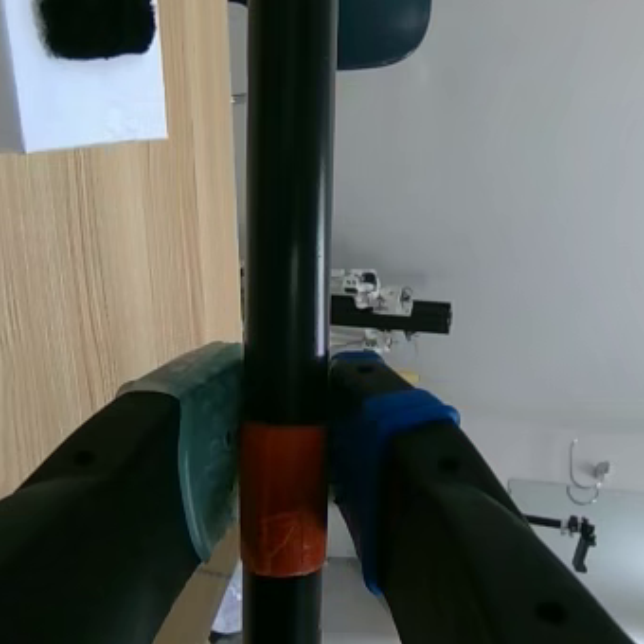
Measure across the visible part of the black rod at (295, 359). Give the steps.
Actual span ≈ 1.3 cm
Opposite edges: (244, 359), (326, 360)
Apparent span = √((326 − 244)² + (360 − 359)²) = 82 px
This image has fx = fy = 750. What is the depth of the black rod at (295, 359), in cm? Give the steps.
Depth = focal length × actual span ÷ apparent span = 750 × 1.3 ÷ 82 = 11.9 cm
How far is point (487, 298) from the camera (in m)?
1.987
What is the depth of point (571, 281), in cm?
185.0
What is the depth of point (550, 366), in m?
2.181
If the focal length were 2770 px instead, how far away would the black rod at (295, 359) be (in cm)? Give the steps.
Depth = focal length × actual span ÷ apparent span = 2770 × 1.3 ÷ 82 = 43.9 cm
